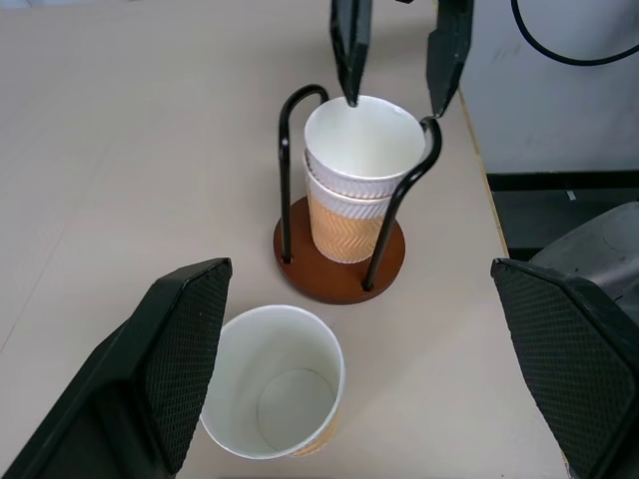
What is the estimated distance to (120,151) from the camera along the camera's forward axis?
0.420 metres

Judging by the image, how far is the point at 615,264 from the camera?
0.394 m

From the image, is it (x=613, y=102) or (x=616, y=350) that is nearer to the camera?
(x=616, y=350)

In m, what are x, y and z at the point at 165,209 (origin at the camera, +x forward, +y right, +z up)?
(0.367, -0.145, 0.031)

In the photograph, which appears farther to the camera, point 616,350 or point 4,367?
point 4,367

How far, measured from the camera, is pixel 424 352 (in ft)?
0.892

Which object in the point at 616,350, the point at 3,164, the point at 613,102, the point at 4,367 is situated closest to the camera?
the point at 616,350

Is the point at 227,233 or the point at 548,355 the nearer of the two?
the point at 548,355

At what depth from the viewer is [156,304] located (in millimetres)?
72

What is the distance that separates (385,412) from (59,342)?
0.833ft

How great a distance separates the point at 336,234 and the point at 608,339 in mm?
215

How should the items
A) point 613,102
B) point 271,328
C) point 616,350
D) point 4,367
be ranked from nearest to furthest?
point 616,350, point 271,328, point 4,367, point 613,102

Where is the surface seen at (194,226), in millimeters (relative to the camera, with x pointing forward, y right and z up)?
(352, -113, 14)

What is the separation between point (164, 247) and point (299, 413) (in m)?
0.184

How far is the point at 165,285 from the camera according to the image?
0.254ft

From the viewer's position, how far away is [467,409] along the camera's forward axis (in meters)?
0.248

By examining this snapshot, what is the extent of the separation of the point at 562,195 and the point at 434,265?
3.151 feet

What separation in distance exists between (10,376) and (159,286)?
31.0cm

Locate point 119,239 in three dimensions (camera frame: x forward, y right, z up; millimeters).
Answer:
(353, -182, 2)

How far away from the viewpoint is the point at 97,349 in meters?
0.064

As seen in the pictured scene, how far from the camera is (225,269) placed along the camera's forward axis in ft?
0.327

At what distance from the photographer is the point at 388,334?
28.2 centimetres

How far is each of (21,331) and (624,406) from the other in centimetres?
38.6
